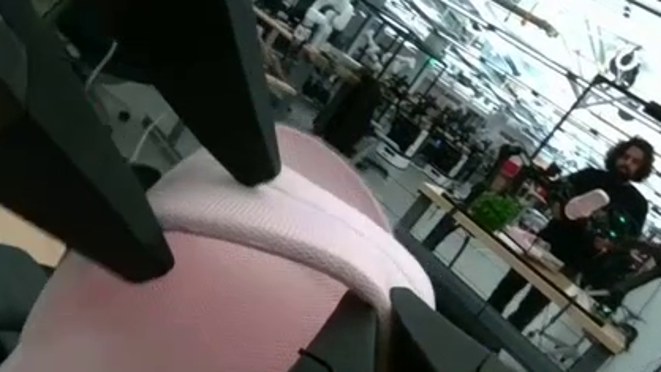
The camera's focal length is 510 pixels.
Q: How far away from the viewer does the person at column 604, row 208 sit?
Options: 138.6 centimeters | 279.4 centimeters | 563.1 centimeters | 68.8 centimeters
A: 279.4 centimeters
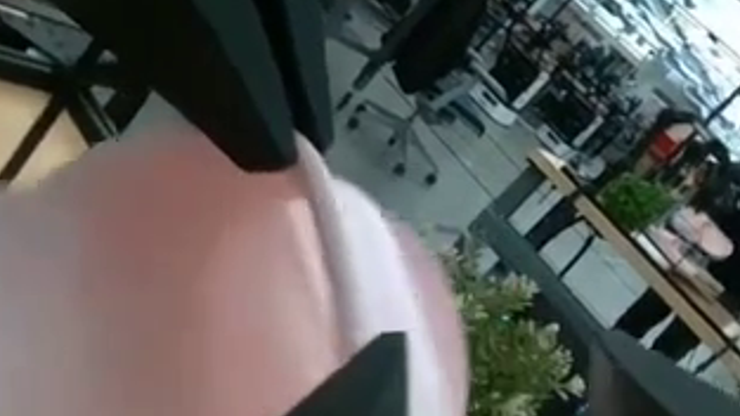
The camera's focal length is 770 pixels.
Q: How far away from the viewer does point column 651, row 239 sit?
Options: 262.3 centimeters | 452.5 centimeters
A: 262.3 centimeters
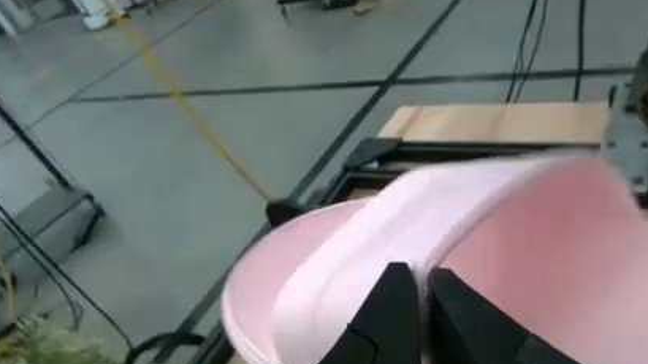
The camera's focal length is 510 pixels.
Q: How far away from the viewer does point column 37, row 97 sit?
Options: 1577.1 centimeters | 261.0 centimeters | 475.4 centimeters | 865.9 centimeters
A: 475.4 centimeters
